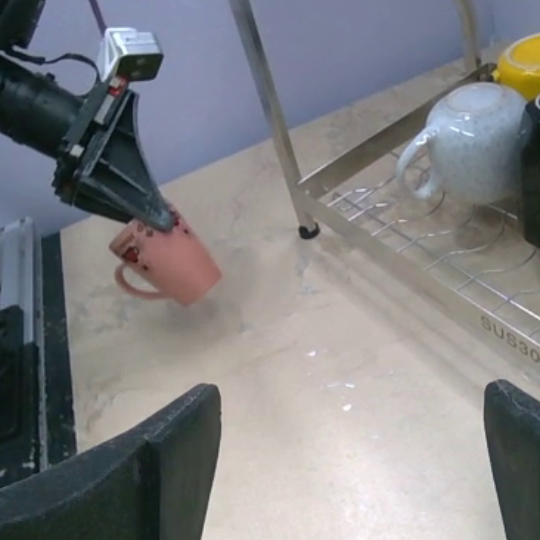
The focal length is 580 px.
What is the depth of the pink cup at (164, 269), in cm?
50.0
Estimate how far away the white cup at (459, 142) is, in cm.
50.3
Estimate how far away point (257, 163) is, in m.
0.778
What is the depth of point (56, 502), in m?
0.074
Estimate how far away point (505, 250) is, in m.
0.559
